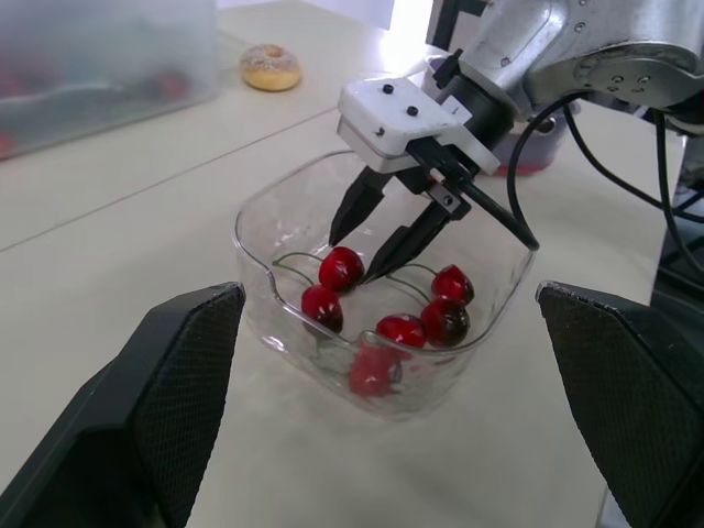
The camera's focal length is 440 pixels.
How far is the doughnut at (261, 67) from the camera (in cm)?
55.2
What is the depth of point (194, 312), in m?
0.075
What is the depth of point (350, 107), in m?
0.204
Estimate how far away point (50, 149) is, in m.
0.389
